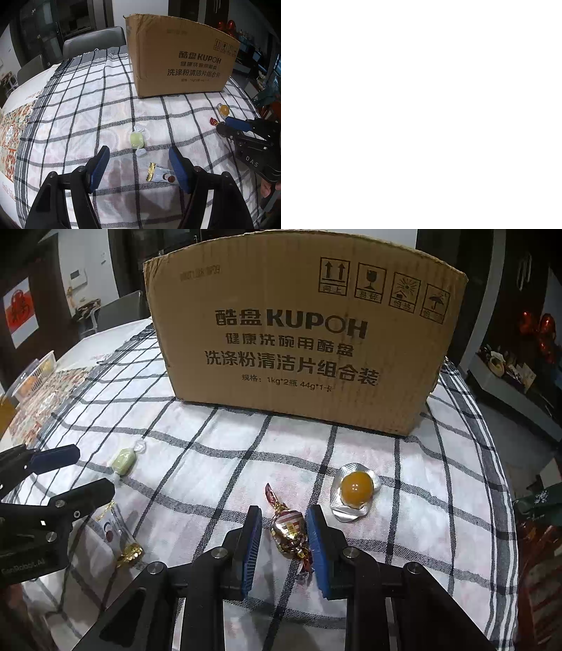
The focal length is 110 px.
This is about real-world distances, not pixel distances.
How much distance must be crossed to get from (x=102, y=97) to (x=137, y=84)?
0.086 m

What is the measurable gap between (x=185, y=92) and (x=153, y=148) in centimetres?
14.2

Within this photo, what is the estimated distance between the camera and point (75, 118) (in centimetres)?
19.1

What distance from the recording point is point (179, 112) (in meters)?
0.193

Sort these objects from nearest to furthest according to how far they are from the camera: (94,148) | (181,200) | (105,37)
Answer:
(181,200), (94,148), (105,37)

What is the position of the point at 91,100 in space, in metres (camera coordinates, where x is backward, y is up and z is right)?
(-0.218, 0.042, -0.106)

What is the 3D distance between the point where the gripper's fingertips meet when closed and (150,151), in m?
0.030

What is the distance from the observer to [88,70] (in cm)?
30.3

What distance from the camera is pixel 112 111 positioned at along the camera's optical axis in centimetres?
19.8

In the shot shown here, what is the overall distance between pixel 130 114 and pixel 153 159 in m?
0.088

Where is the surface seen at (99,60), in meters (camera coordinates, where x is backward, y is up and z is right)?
(-0.350, 0.228, -0.155)

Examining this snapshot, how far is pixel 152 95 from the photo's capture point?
0.206m

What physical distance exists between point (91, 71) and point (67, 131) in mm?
212

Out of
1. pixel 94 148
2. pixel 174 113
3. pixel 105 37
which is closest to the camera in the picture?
pixel 94 148

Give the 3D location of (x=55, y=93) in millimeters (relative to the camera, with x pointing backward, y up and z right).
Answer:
(-249, 81, -253)

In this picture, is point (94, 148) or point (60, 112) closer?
point (94, 148)

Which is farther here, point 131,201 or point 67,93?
point 67,93

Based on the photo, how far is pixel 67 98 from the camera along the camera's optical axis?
0.229 meters

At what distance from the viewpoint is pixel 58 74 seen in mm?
329

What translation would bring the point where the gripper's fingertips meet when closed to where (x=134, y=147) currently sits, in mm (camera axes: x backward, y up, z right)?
(-20, -5, -6)

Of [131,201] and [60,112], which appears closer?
[131,201]

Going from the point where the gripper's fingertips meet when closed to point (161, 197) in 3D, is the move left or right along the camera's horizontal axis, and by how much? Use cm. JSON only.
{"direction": "right", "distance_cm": 3.0}

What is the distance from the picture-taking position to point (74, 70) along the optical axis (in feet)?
1.052

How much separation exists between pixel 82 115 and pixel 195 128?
0.215 meters

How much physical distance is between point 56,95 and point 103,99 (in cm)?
17.0

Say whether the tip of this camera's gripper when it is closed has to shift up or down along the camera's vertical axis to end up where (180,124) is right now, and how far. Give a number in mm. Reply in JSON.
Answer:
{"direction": "up", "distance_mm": 27}

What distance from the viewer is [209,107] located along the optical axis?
0.200m
